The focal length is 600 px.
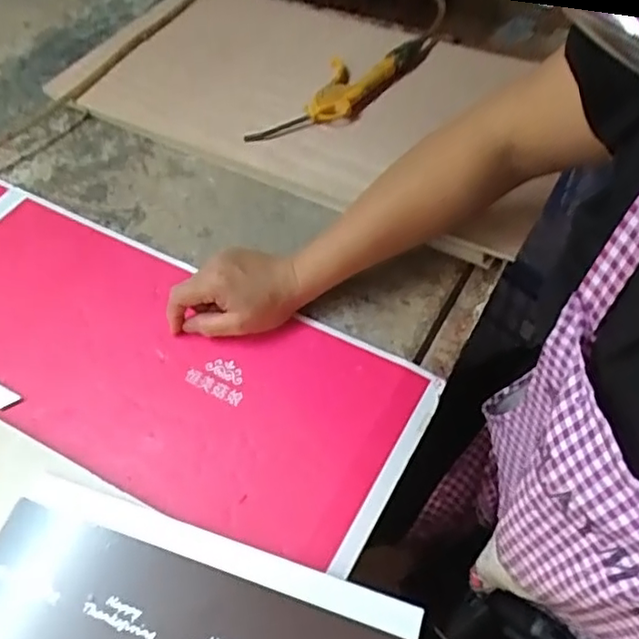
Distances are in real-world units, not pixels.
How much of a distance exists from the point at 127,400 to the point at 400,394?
0.246m

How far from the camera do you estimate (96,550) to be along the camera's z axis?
43.9cm

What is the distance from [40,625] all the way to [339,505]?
223mm

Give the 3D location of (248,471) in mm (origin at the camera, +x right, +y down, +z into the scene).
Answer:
(-57, 123, 486)

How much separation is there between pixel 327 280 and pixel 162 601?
292 millimetres

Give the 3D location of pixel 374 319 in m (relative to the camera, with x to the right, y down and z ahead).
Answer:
(0.052, 0.000, 0.567)

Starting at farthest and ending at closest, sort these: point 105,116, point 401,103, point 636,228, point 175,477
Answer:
1. point 105,116
2. point 401,103
3. point 175,477
4. point 636,228

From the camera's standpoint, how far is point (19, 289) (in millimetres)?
644

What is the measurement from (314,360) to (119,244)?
278 mm

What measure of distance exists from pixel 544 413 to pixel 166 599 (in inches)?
11.36

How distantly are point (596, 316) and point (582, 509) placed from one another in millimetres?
104

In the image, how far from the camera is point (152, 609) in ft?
1.347

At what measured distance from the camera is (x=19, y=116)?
93.5 cm

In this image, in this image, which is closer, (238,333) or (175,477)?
(175,477)

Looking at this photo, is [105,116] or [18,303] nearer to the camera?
[18,303]

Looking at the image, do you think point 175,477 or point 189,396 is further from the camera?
point 189,396

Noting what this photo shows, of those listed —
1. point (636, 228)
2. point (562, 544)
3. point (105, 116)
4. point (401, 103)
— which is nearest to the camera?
point (636, 228)

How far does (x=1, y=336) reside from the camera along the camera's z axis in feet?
1.915

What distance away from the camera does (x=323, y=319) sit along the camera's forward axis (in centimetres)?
57.3

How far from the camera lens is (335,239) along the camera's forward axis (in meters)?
0.539

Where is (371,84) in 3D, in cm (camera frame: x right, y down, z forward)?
(6.4, -28.9, 73.9)

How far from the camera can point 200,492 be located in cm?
47.4

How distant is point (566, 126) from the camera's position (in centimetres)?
45.1
